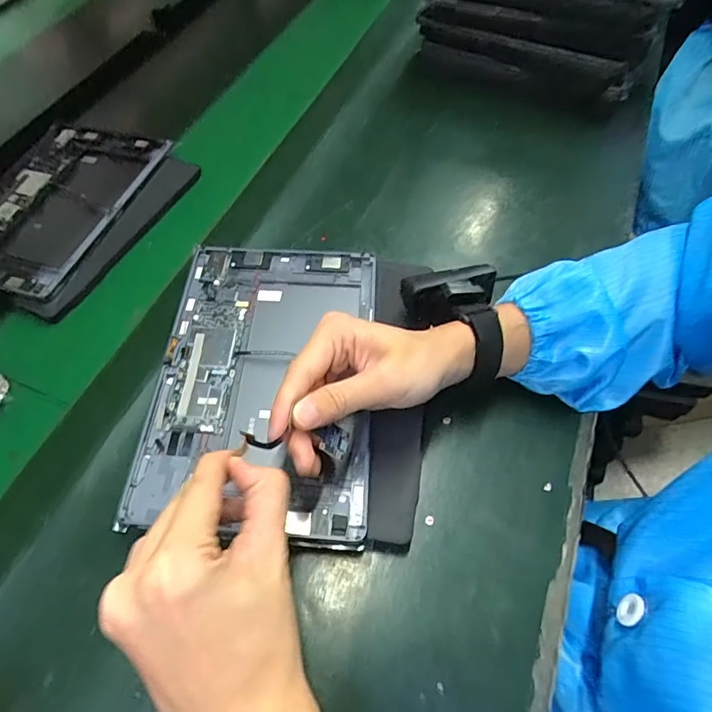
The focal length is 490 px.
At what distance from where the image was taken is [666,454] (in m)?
1.06

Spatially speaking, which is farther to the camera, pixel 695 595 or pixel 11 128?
pixel 11 128

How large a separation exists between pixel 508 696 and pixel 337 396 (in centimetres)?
20.9

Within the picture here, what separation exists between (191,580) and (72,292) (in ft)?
1.24

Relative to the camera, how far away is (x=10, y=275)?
0.45 metres

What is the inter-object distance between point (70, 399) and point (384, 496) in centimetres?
26.9

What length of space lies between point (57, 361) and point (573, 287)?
0.43 m

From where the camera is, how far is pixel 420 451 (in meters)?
0.37

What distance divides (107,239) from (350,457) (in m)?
0.35

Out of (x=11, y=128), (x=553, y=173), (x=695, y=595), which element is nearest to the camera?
(x=695, y=595)

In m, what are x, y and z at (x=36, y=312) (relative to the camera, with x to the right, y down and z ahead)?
(-0.304, -0.040, 0.442)

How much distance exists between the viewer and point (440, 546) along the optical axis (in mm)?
336

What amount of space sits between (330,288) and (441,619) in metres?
0.27

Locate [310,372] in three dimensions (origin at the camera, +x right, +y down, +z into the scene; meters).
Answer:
(-0.028, 0.011, 0.290)

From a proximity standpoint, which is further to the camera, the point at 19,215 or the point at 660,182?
the point at 660,182

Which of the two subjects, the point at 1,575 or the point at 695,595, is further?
the point at 1,575

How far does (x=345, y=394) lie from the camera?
0.28 m

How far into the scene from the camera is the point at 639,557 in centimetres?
31.5

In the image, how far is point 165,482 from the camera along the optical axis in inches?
12.96

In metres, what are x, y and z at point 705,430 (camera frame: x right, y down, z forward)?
(0.713, 0.155, 1.043)

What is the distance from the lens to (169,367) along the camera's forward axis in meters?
0.38

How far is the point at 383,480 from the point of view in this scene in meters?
0.34

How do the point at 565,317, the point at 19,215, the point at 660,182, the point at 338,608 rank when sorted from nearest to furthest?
the point at 338,608 → the point at 565,317 → the point at 19,215 → the point at 660,182
